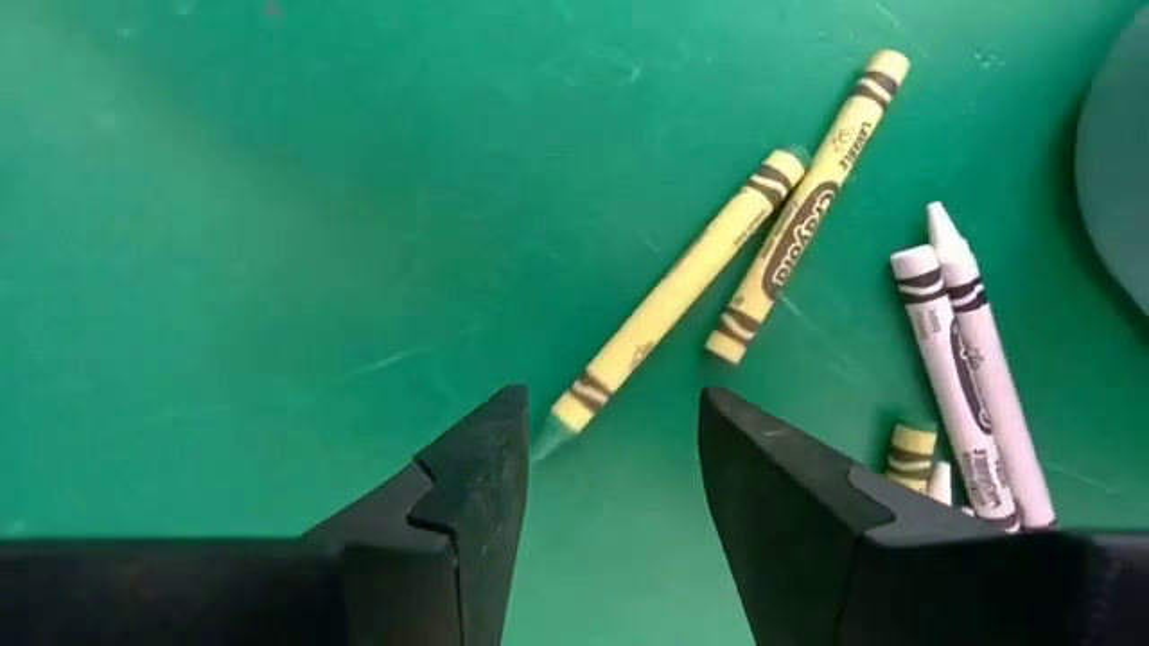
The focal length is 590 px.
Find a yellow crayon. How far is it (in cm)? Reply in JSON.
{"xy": [859, 117], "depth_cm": 12.9}
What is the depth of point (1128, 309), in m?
0.140
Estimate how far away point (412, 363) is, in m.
0.134
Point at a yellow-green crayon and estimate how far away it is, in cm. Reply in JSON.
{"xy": [911, 442], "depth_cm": 13.4}
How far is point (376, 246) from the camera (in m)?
0.132
